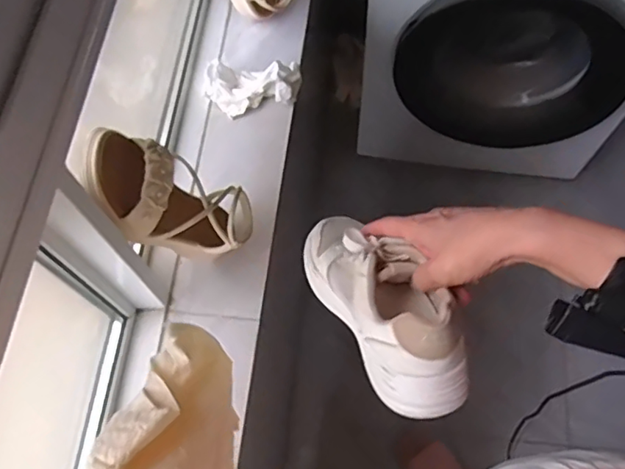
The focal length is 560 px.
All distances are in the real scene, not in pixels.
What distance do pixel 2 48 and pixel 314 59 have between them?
3.760 feet

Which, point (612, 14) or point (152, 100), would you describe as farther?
point (612, 14)

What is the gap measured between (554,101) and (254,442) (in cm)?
104.5

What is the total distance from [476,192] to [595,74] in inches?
17.66

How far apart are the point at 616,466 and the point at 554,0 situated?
2.742ft

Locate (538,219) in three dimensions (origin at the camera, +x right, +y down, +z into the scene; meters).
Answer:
(0.167, -0.011, 0.416)

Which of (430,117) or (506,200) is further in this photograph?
(506,200)

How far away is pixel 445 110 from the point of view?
1.268 metres

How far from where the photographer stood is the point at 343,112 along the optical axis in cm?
154.5

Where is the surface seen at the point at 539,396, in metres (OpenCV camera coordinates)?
(0.526, 0.376, 1.307)

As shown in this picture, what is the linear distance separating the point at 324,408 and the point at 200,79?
2.945 feet

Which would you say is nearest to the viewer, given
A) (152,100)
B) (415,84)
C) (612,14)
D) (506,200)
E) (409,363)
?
(409,363)

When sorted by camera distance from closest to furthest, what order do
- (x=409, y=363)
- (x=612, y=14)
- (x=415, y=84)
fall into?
(x=409, y=363) < (x=612, y=14) < (x=415, y=84)

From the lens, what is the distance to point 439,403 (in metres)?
0.449

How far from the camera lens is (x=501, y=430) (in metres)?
1.341

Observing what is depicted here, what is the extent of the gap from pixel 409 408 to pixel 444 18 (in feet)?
2.927

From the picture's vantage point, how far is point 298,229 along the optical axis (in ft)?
4.953

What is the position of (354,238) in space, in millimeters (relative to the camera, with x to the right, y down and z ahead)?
(39, 4, 531)

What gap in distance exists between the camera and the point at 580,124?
121.9cm

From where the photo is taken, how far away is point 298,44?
972 millimetres

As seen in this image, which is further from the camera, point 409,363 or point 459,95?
point 459,95

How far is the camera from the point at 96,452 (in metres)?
0.333

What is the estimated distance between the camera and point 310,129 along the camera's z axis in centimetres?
148.6
